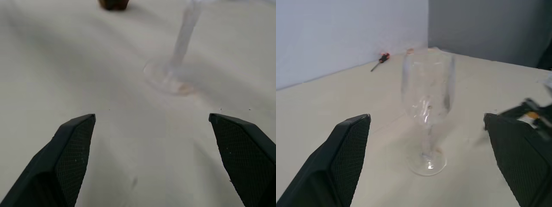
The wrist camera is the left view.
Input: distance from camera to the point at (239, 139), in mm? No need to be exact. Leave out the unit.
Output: 74
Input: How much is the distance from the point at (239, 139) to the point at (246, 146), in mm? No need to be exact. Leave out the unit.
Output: 5
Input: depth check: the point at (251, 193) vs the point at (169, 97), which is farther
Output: point at (169, 97)
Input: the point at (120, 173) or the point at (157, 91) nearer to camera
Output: point at (120, 173)
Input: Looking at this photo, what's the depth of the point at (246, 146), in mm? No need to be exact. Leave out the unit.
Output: 70
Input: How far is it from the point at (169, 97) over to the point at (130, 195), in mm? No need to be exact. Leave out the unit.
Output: 109
